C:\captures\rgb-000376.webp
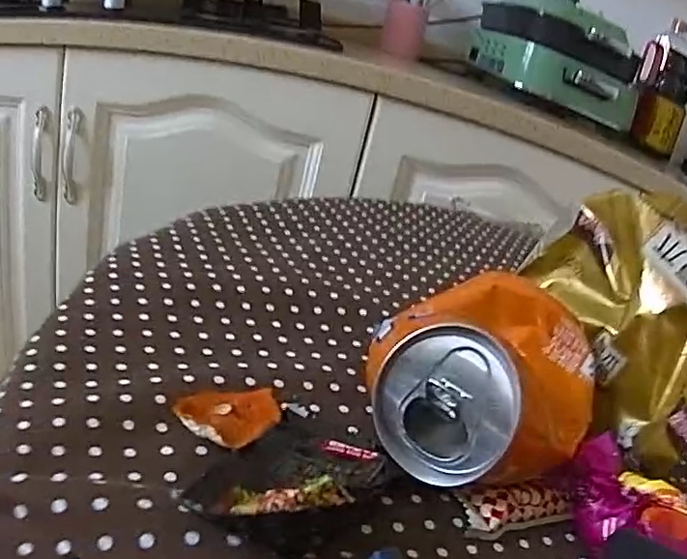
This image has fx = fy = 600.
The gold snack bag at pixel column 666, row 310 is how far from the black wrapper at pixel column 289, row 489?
About 16.7 centimeters

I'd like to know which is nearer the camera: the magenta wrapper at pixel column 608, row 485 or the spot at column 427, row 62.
The magenta wrapper at pixel column 608, row 485

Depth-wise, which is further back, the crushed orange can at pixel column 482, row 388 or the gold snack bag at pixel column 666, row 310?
The gold snack bag

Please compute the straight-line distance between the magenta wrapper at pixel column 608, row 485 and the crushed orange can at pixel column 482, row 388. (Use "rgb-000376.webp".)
About 6.7 centimeters

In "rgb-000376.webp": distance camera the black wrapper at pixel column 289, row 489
About 16.8 centimeters

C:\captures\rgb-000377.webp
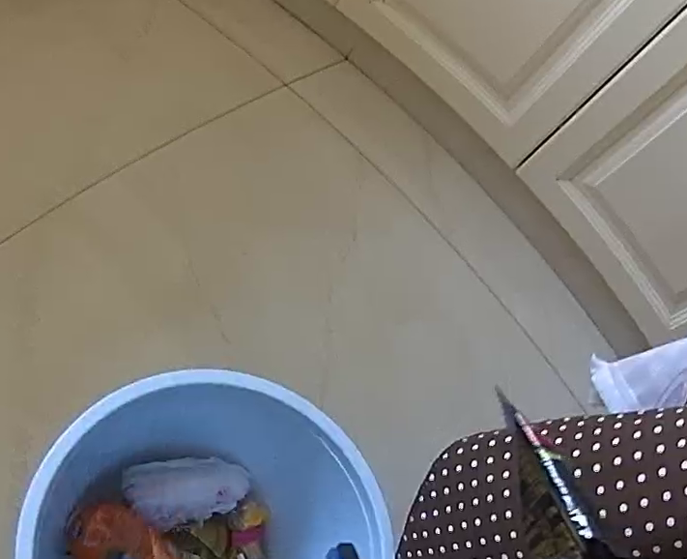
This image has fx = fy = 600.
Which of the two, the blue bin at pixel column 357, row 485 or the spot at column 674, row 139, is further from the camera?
The spot at column 674, row 139

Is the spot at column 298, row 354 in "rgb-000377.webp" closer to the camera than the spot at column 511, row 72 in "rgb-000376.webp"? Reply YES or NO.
YES

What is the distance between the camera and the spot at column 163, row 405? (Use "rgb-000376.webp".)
About 20.0 centimeters

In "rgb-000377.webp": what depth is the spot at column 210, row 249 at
About 72.8 centimeters

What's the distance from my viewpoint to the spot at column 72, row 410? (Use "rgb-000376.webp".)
About 18.6 centimeters

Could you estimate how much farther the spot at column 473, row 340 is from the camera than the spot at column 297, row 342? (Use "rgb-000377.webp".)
About 13.1 centimeters

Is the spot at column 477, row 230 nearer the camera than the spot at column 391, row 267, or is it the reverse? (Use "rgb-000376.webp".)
The spot at column 391, row 267

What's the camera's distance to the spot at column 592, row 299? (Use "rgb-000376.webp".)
About 25.3 centimeters

